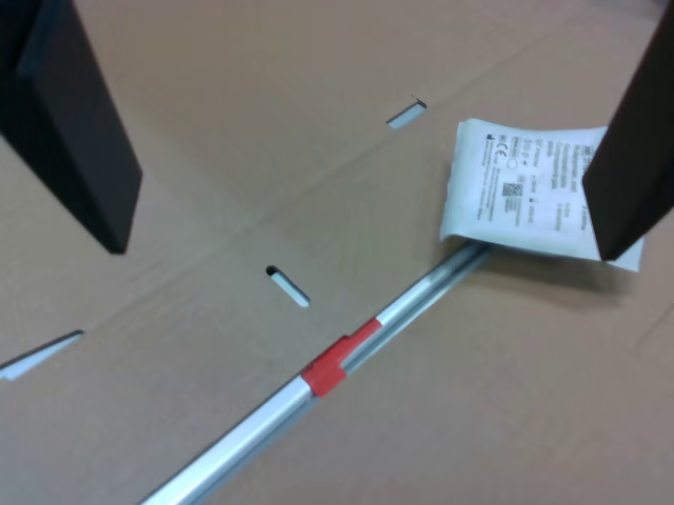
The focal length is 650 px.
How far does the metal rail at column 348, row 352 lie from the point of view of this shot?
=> 26.8cm
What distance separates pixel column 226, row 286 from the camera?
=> 28.7cm
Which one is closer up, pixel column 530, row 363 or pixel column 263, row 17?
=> pixel column 530, row 363
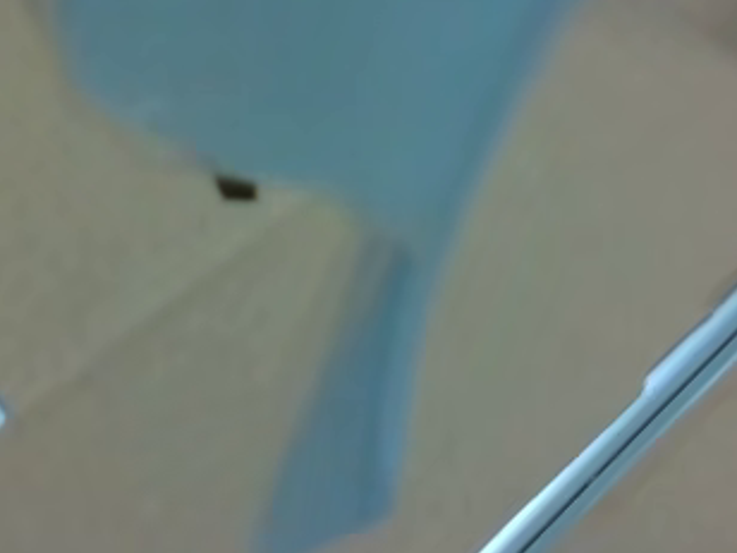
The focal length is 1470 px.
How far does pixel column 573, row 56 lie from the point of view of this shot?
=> 32.9cm
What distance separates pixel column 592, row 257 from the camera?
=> 30.1cm
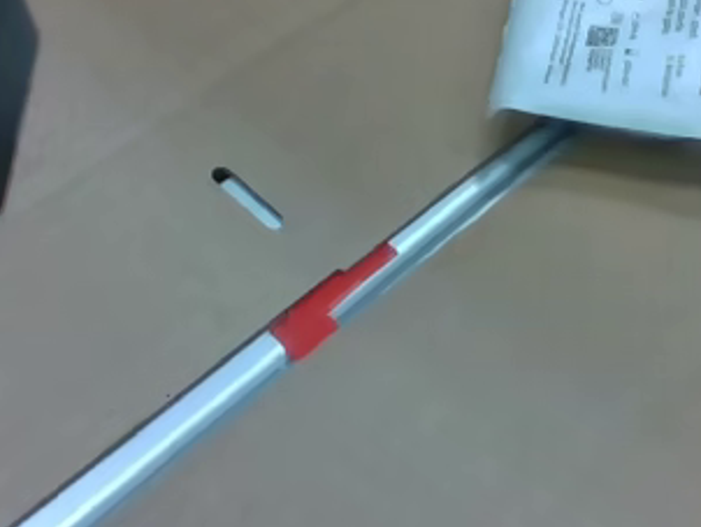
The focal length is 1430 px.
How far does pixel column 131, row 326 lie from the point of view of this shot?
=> 37.8cm
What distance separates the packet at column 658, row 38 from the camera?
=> 39.2cm
